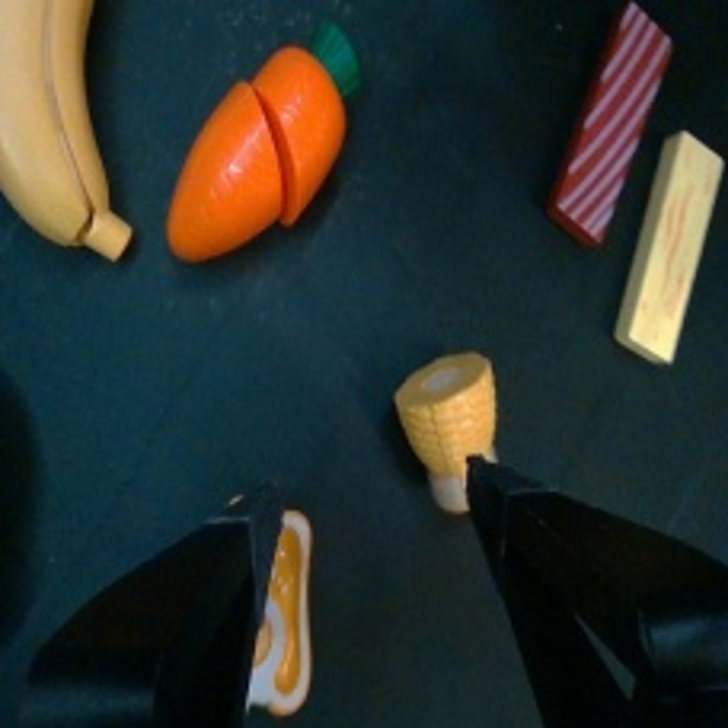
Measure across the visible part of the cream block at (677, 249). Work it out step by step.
Real span ~ 3.0 cm
Edges: (640, 239), (699, 255)
Span in the image = sqrt((699 - 640)**2 + (255 - 239)**2) = 61 px
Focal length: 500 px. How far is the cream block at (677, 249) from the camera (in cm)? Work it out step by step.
Distance from the camera = focal length * real span / span in the image = 500 * 3.0 / 61 = 24.6 cm
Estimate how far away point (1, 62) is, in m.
0.154
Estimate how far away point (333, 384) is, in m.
0.213
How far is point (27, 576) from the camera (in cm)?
19.6
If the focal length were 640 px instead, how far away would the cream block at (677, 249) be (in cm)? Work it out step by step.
Distance from the camera = focal length * real span / span in the image = 640 * 3.0 / 61 = 31.5 cm
